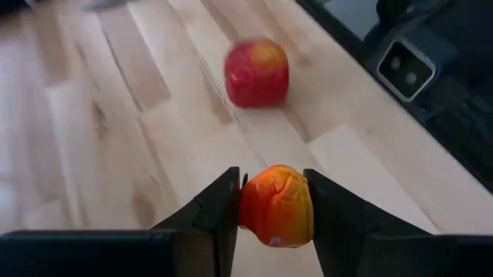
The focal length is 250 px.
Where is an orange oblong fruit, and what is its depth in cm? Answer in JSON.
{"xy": [276, 206], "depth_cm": 8.7}
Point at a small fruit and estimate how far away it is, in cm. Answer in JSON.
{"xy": [256, 66], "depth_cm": 20.1}
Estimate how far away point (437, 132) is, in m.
0.212
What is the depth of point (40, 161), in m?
0.264
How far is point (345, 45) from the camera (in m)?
0.264
